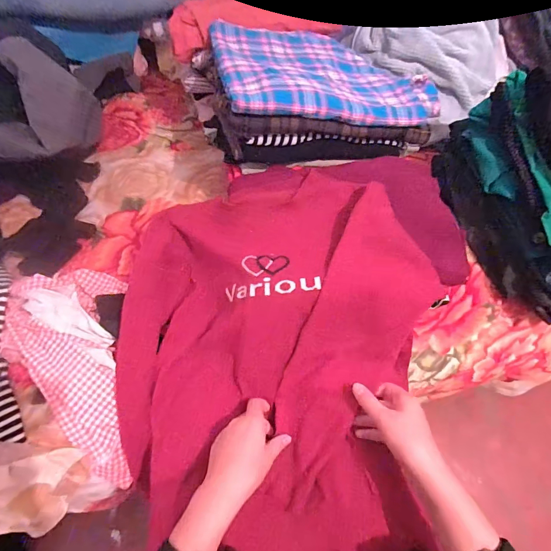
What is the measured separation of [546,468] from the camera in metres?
1.14

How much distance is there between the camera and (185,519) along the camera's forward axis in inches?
14.32

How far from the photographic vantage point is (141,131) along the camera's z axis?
89.1cm

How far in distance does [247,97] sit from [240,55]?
154 mm

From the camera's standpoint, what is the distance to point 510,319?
0.62m

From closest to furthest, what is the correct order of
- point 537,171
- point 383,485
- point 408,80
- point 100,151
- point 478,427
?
point 383,485
point 537,171
point 408,80
point 100,151
point 478,427

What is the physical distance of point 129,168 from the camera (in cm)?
82.9

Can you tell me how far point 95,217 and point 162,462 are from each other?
1.617ft

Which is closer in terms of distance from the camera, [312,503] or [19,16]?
[312,503]

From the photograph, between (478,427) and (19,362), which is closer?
(19,362)

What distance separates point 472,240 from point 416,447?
0.41m

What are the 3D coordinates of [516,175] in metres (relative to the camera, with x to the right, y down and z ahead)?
(0.374, -0.156, 0.565)

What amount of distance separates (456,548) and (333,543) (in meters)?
0.14

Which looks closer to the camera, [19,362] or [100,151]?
[19,362]

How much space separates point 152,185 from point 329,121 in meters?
0.42

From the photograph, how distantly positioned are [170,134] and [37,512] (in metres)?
0.78

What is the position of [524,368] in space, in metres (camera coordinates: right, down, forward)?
(0.448, 0.168, 0.654)

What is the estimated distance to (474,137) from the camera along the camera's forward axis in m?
0.63

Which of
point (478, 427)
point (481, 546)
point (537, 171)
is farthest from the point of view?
point (478, 427)

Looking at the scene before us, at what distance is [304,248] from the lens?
52.5 cm

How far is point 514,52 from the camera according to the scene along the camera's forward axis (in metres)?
0.84

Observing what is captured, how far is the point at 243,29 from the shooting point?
0.67 meters

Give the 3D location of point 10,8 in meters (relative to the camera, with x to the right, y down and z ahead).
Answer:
(-0.504, -0.508, 0.692)
